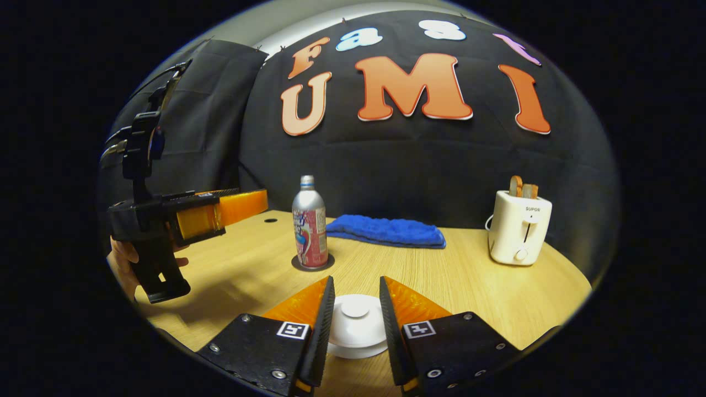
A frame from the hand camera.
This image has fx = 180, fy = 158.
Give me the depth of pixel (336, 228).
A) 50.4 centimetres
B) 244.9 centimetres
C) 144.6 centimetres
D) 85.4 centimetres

A)

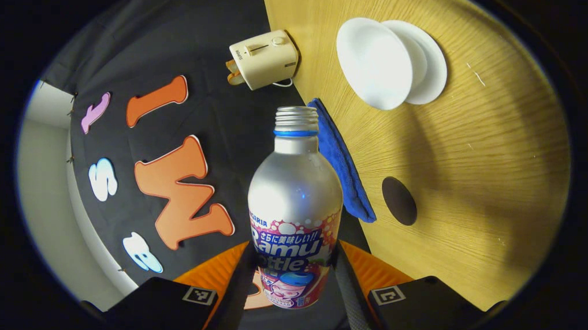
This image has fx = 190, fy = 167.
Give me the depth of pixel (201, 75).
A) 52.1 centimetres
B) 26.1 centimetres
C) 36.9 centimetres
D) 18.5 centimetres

A)

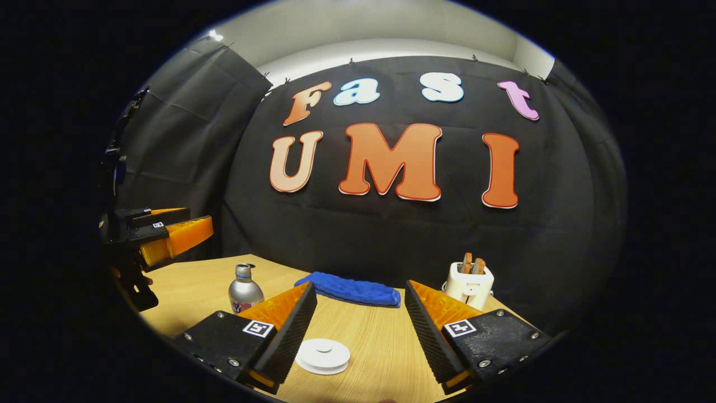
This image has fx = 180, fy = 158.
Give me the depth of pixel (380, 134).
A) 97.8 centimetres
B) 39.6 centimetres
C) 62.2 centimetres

C)

